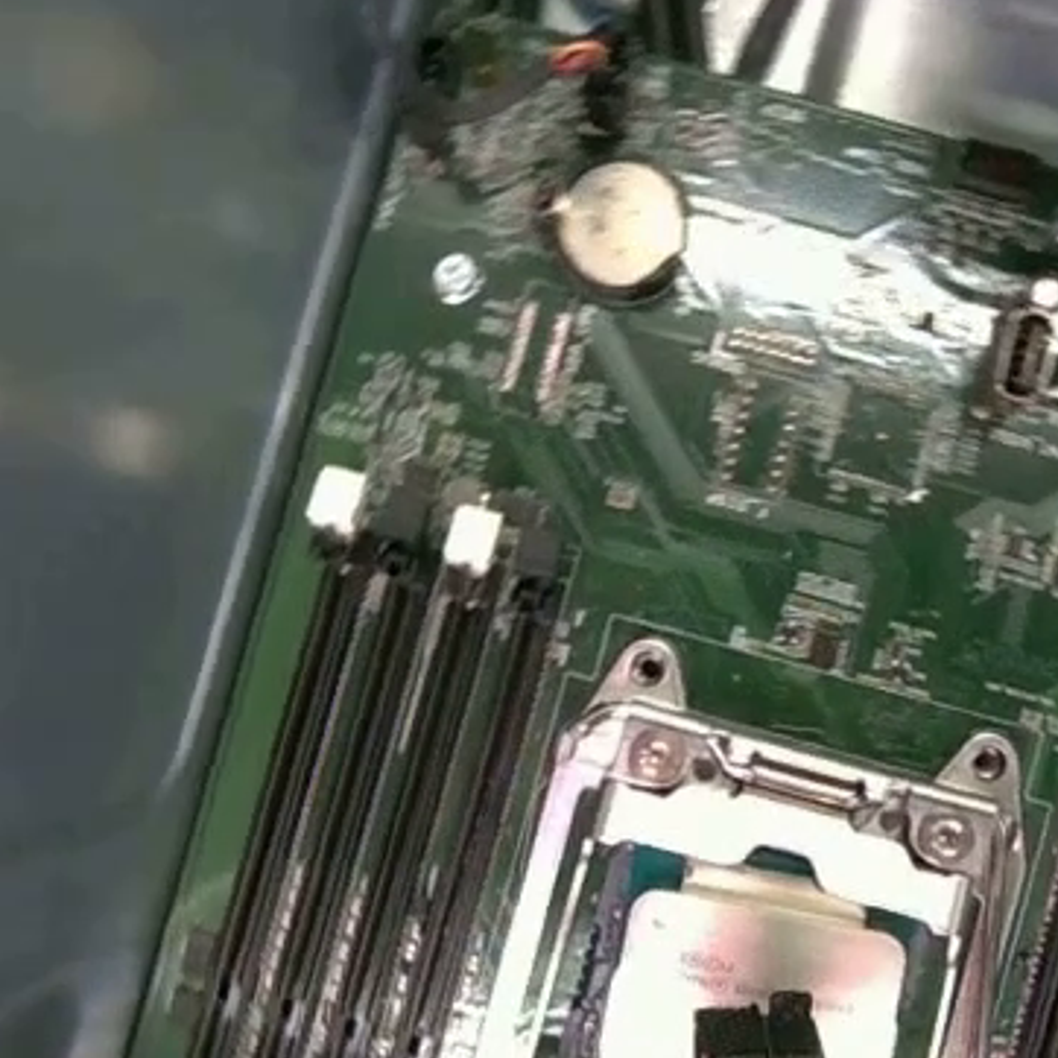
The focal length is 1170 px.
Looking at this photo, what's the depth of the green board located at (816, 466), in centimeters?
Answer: 18.6 cm
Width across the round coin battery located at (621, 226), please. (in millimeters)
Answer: 22 mm
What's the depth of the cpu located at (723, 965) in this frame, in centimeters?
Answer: 17.4 cm
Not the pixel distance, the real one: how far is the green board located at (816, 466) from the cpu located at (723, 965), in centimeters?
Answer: 7.9 cm
